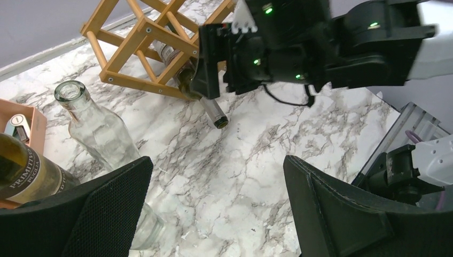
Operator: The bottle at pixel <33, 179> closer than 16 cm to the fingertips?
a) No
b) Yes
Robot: a
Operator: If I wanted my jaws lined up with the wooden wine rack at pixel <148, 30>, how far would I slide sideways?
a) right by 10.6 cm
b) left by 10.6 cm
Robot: b
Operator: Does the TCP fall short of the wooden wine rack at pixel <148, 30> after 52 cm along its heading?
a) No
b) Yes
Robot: a
